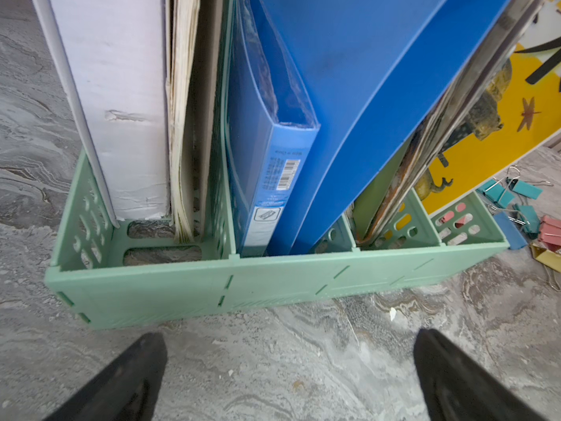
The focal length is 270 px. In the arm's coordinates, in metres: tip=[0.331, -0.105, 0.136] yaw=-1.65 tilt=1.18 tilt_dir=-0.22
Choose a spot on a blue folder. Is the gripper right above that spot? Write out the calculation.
Blue folder: at (381, 43)
Where the gripper would land: (234, 381)
Gap right in the picture ≈ 0.006 m
Gap up in the picture ≈ 0.064 m
Picture right, in the arm's axes = (cos(yaw), sin(yaw)) = (cos(-1.65), sin(-1.65)) = (-0.079, -0.997)
Picture up, in the arm's axes = (-sin(yaw), cos(yaw)) = (0.997, -0.079)
Move = gap right × picture right + gap up × picture up = 0.006 × (-0.079, -0.997) + 0.064 × (0.997, -0.079) = (0.063, -0.011) m
New position = tip + move = (0.331, -0.105) + (0.063, -0.011) = (0.394, -0.116) m
Length of the move = √(0.063² + (-0.011)²) = 0.064 m
Lined up (within 0.02 m)? 0.064 ≥ 0.02, so no
